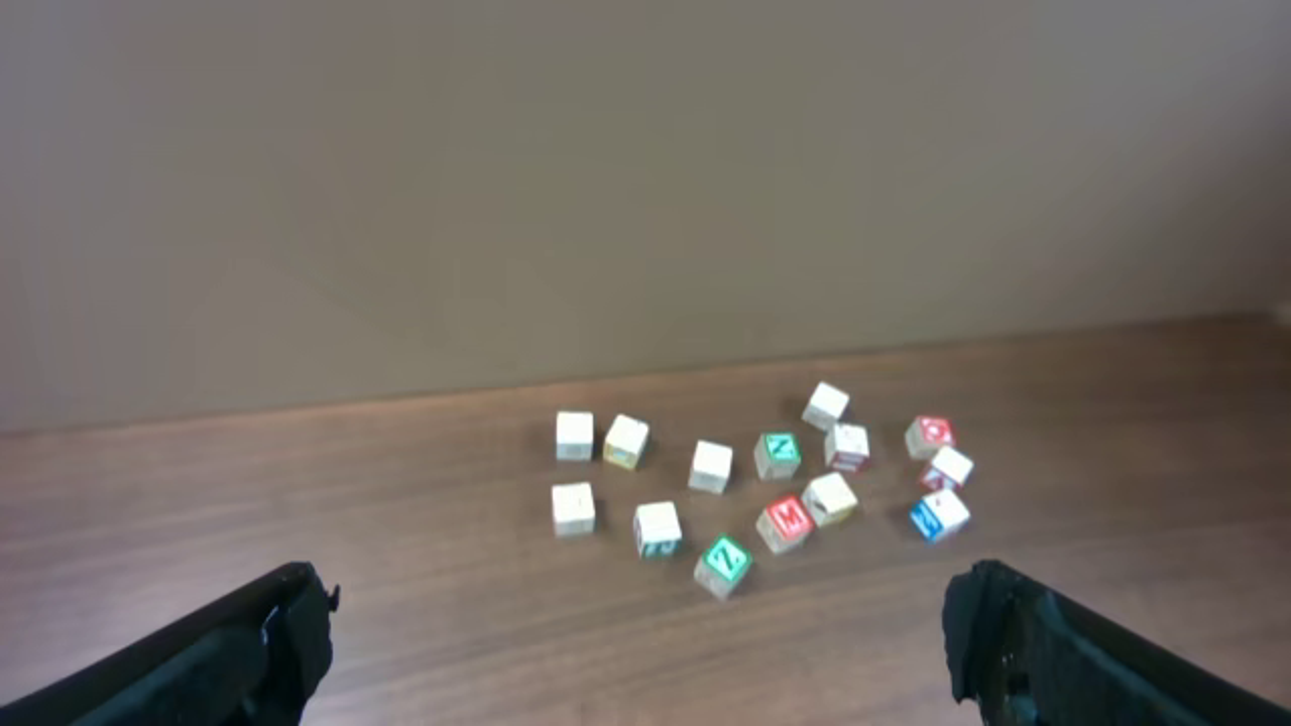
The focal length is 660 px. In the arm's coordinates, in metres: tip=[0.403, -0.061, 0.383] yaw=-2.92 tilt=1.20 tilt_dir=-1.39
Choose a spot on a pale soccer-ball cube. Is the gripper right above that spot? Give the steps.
Pale soccer-ball cube: pixel (571, 495)
Where the gripper would land: below the image
Gap right in the image ≈ -0.020 m
Gap up in the image ≈ 0.233 m
Image right, in the arm's axes = (cos(yaw), sin(yaw)) = (cos(-2.92), sin(-2.92)) = (-0.976, -0.220)
Image up, in the arm's axes = (-sin(yaw), cos(yaw)) = (0.220, -0.976)
Move = gap right * image right + gap up * image up = -0.020 * (-0.976, -0.220) + 0.233 * (0.220, -0.976) = (0.071, -0.223) m
Goal = tip + move = (0.403, -0.061) + (0.071, -0.223) = (0.474, -0.284) m
Distance to move = sqrt(0.071^2 + (-0.223)^2) = 0.234 m
Lined up (within 0.02 m)? 0.234 >= 0.02, so no
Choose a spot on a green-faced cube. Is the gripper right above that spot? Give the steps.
Green-faced cube: pixel (723, 563)
Where the gripper would land: below the image
Gap right in the image ≈ 0.097 m
Gap up in the image ≈ 0.184 m
Image right, in the arm's axes = (cos(yaw), sin(yaw)) = (cos(-2.92), sin(-2.92)) = (-0.976, -0.220)
Image up, in the arm's axes = (-sin(yaw), cos(yaw)) = (0.220, -0.976)
Move = gap right * image right + gap up * image up = 0.097 * (-0.976, -0.220) + 0.184 * (0.220, -0.976) = (-0.054, -0.201) m
Goal = tip + move = (0.403, -0.061) + (-0.054, -0.201) = (0.349, -0.262) m
Distance to move = sqrt((-0.054)^2 + (-0.201)^2) = 0.208 m
Lined up (within 0.02 m)? 0.208 >= 0.02, so no
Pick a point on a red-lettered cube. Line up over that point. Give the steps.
Red-lettered cube: pixel (787, 525)
Where the gripper would land: below the image
Gap right in the image ≈ 0.152 m
Gap up in the image ≈ 0.219 m
Image right, in the arm's axes = (cos(yaw), sin(yaw)) = (cos(-2.92), sin(-2.92)) = (-0.976, -0.220)
Image up, in the arm's axes = (-sin(yaw), cos(yaw)) = (0.220, -0.976)
Move = gap right * image right + gap up * image up = 0.152 * (-0.976, -0.220) + 0.219 * (0.220, -0.976) = (-0.100, -0.247) m
Goal = tip + move = (0.403, -0.061) + (-0.100, -0.247) = (0.303, -0.308) m
Distance to move = sqrt((-0.100)^2 + (-0.247)^2) = 0.266 m
Lined up to begin with (within 0.02 m)? 0.266 >= 0.02, so no
